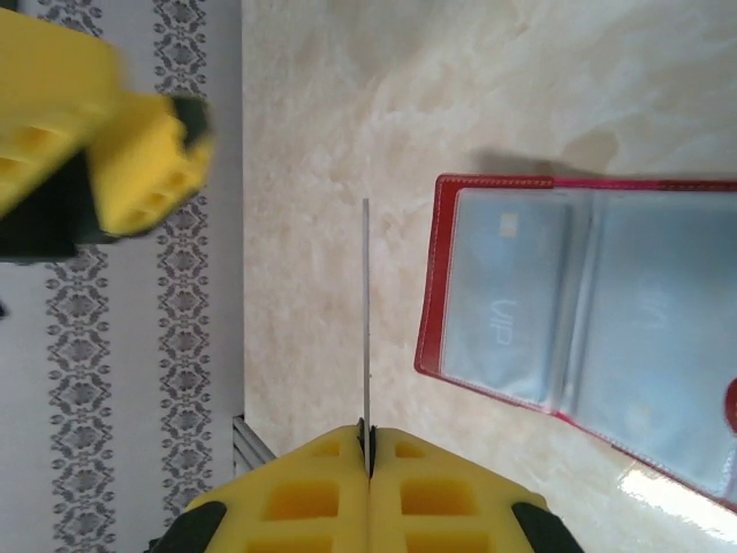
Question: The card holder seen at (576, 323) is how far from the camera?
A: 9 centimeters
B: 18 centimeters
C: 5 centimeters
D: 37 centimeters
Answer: B

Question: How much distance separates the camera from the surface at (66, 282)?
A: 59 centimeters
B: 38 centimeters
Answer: A

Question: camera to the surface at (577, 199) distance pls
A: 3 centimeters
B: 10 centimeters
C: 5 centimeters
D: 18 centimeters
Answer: D

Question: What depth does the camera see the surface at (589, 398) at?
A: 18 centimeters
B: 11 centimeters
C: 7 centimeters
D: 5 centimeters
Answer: A

